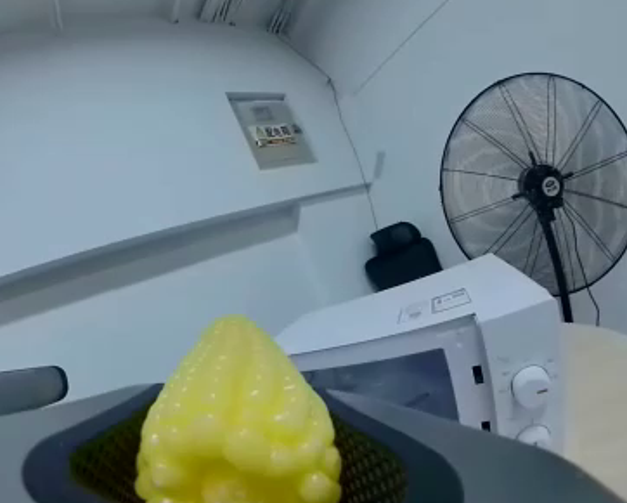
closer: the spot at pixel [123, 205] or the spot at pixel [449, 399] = spot at pixel [449, 399]
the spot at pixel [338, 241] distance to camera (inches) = 61.6
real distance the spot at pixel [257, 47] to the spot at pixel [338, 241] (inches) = 60.4
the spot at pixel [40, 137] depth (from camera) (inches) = 27.6
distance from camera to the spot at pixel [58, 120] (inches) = 30.0
